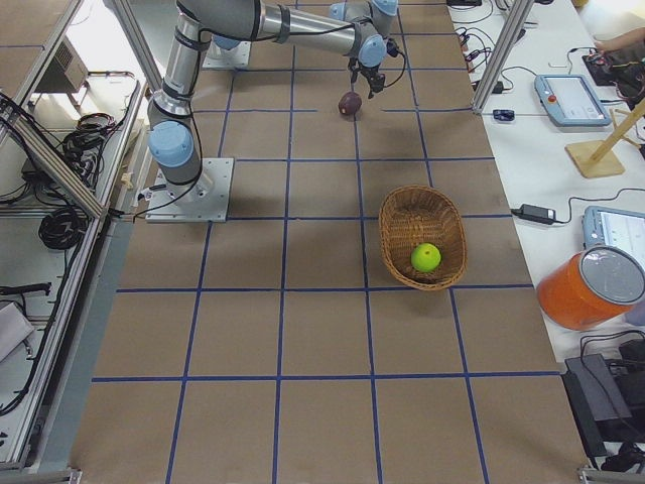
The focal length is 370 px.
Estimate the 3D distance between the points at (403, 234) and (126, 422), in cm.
88.1
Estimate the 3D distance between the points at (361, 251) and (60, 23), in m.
1.732
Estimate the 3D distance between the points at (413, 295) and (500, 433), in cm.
37.9
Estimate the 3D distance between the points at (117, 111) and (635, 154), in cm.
270.0
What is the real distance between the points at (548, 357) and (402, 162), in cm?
72.7
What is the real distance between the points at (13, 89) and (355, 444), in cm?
175.4
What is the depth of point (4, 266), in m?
1.820
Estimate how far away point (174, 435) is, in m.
0.884
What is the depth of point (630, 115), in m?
1.197
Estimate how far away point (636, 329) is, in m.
1.064
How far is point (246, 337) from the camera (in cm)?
100.0
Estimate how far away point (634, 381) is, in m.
0.902
